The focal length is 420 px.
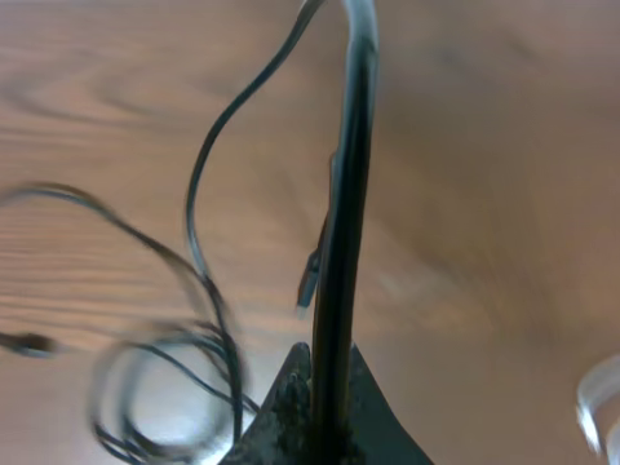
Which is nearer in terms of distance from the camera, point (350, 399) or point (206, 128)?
point (350, 399)

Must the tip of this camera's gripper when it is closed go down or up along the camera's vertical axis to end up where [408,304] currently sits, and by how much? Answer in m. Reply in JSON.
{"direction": "down", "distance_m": 0.031}

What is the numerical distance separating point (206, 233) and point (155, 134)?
107 millimetres

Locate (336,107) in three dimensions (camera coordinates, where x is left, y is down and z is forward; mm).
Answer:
(-26, -121, 405)

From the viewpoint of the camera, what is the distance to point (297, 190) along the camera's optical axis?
39.5 centimetres

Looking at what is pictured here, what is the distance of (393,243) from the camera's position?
39.0 cm

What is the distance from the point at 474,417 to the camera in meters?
0.372

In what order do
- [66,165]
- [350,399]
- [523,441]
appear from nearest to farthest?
[350,399], [523,441], [66,165]

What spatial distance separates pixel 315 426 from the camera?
0.063 m

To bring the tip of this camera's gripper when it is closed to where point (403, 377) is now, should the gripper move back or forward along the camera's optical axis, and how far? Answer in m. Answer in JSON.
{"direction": "forward", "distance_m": 0.281}

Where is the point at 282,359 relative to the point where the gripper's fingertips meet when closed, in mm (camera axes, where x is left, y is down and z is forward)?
(26, 80, 281)

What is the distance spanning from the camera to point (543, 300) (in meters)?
0.385

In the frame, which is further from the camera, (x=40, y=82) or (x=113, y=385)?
(x=40, y=82)

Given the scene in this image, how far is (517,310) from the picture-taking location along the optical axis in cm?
38.4

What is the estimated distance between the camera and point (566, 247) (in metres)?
0.392

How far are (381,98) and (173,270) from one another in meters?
0.256

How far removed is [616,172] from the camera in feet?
1.317

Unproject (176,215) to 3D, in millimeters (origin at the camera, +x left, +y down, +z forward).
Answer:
(124, -16, 391)

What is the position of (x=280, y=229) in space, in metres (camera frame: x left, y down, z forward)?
(0.027, -0.003, 0.390)

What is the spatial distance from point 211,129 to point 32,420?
30.4 centimetres

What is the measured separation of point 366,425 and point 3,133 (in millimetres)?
468

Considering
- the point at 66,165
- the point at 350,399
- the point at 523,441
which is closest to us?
the point at 350,399

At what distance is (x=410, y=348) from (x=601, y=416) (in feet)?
0.601

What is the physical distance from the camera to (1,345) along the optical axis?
1.230 ft

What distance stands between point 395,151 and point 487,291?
6.14 inches

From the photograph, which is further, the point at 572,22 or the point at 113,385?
the point at 572,22

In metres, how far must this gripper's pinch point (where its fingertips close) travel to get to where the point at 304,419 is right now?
0.033
